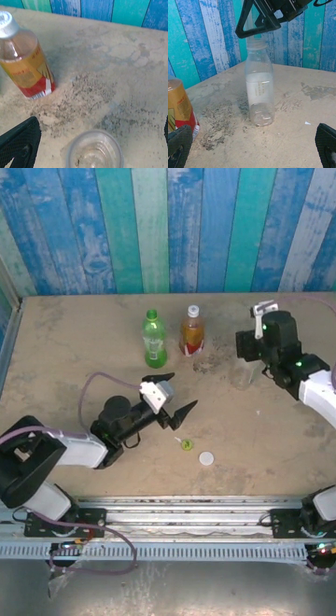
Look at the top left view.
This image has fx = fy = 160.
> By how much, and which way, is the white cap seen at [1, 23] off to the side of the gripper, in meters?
0.122 meters to the left
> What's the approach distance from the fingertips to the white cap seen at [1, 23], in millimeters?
122 millimeters
